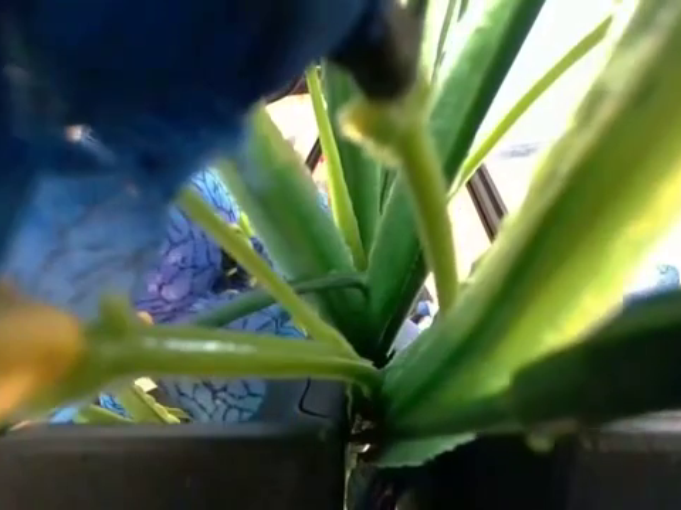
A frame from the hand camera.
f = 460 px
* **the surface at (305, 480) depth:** 4 centimetres.
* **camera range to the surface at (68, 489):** 4 centimetres.
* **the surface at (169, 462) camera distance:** 4 centimetres.
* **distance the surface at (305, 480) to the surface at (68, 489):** 2 centimetres.
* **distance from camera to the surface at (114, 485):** 4 centimetres.
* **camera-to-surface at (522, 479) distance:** 4 centimetres.
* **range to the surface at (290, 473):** 4 centimetres.
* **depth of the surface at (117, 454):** 4 centimetres.
